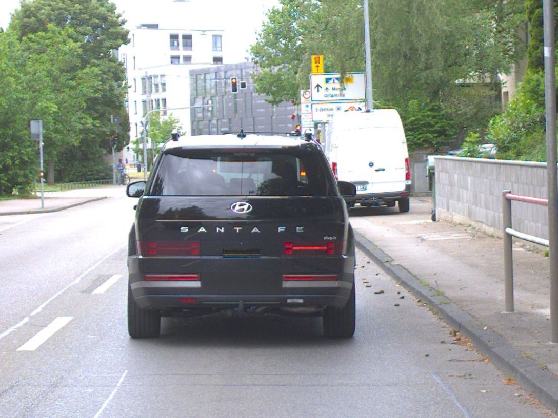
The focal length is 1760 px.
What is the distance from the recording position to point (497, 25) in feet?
193

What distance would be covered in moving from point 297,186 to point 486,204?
58.8 ft

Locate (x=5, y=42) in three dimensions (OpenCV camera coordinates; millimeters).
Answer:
(-9604, -5834, 61769)

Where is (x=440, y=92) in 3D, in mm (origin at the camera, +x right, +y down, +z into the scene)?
(5518, -3943, 59823)

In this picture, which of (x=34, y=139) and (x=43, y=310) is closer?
(x=43, y=310)

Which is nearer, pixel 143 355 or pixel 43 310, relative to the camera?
pixel 143 355

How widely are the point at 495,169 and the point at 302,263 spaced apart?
16.6 metres

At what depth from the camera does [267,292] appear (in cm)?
1350

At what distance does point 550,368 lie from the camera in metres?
11.3

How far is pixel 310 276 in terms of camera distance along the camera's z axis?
1348 cm

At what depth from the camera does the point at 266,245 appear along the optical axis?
44.1 ft

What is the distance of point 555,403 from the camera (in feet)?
34.1

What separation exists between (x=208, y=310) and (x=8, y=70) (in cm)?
4882

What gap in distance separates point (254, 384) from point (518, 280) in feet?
25.2

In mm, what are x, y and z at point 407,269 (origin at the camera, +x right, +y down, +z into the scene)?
(1608, 750, 21938)

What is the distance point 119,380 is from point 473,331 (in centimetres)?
385

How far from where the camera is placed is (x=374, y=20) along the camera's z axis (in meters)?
60.1

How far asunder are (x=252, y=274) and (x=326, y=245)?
62cm

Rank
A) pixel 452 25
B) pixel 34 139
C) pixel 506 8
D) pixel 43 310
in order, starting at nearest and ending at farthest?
1. pixel 43 310
2. pixel 452 25
3. pixel 506 8
4. pixel 34 139

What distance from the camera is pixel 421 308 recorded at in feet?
54.7

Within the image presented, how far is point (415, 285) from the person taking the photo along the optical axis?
1971 cm

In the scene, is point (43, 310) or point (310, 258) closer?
point (310, 258)

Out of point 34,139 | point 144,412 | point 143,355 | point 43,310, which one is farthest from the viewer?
point 34,139
